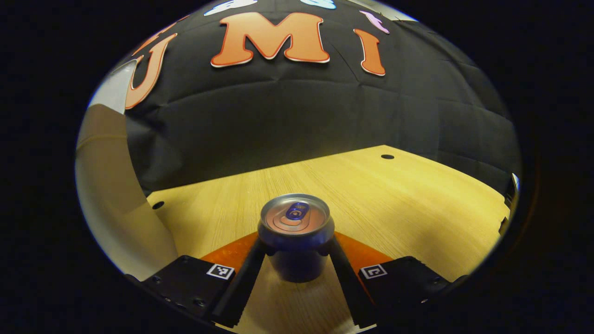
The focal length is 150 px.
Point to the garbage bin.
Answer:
(109, 199)

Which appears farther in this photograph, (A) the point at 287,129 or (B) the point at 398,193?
(A) the point at 287,129

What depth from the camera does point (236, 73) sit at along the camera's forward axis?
31.5 cm

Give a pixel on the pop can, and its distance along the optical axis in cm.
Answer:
(296, 232), 9.6 cm

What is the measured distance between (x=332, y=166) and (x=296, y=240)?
0.432 metres

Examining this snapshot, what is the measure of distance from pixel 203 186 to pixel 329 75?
0.617 metres

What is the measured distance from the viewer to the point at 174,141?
14.26 inches

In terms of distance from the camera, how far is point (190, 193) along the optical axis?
1.346ft

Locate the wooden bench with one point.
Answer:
[408, 203]

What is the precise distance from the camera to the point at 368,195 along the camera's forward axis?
12.68 inches

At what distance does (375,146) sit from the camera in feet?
2.109

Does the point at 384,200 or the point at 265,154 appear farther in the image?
the point at 265,154

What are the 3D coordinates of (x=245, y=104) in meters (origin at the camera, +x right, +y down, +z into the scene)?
(-0.151, -0.221, 0.387)

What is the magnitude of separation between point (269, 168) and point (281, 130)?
164 mm

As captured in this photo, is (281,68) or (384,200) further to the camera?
(281,68)

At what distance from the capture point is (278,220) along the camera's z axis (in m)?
0.107

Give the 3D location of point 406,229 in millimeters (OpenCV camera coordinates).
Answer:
(206, 126, 198)

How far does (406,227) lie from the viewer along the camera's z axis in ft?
0.664

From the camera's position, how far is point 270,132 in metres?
0.468

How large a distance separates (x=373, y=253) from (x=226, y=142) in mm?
485
